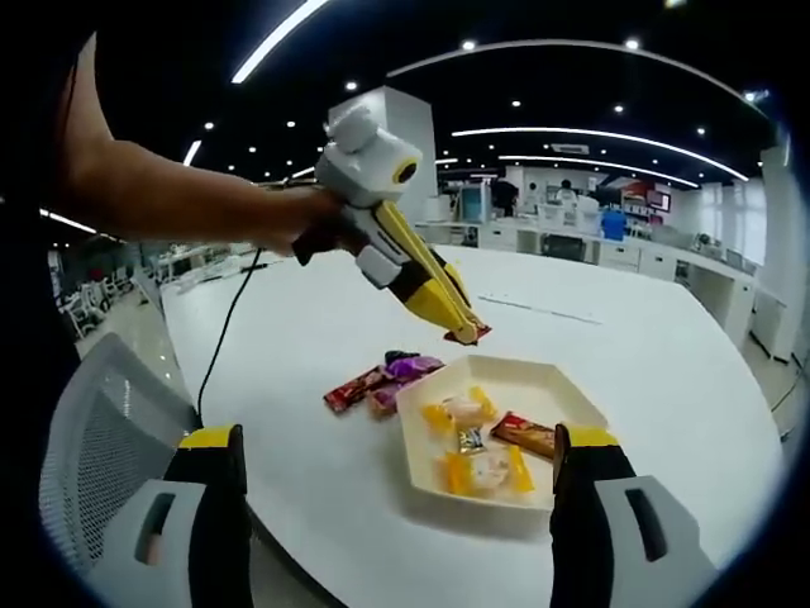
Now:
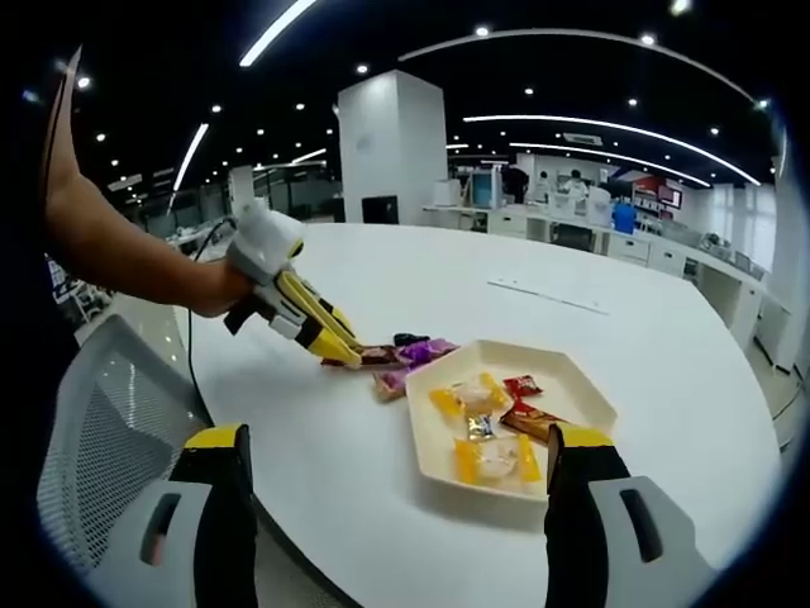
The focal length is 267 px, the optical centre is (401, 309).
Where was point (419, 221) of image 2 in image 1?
hidden
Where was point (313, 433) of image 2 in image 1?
[307, 450]
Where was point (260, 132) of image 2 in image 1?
[251, 150]
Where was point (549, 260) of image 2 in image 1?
[541, 272]
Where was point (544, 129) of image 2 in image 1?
[532, 141]
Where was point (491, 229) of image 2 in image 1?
[482, 244]
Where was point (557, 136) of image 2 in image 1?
[545, 147]
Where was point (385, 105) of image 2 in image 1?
hidden
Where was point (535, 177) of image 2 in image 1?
[525, 189]
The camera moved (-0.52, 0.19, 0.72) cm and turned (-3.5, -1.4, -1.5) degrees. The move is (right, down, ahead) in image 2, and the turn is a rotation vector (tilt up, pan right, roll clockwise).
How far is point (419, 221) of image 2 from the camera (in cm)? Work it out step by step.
Match in image 1: hidden, so can't triangulate
Depth by eye ≈ 304.1 cm
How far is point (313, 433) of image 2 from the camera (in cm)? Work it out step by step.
Match in image 1: (307, 450)
Lens distortion: too large to triangulate
Depth by eye ≈ 23.8 cm
